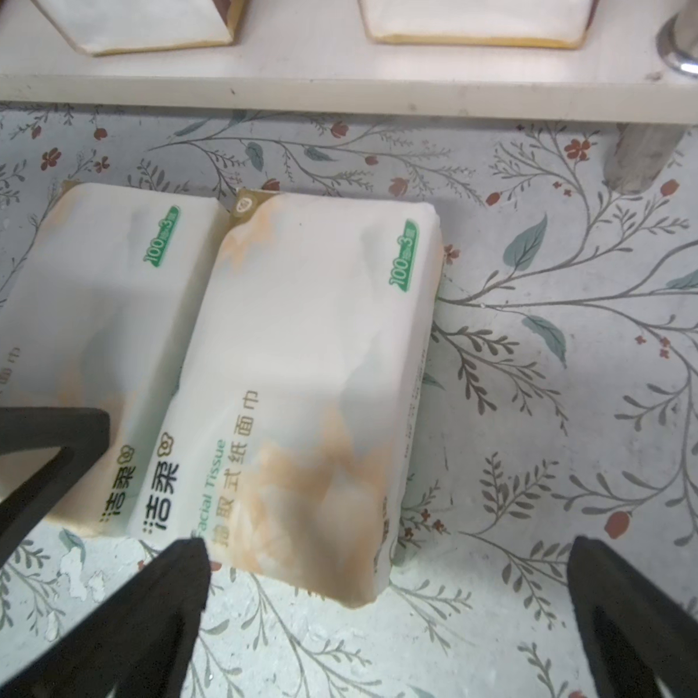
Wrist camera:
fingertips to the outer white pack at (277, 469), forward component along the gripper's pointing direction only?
35 millimetres
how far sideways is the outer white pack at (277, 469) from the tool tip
37 millimetres left
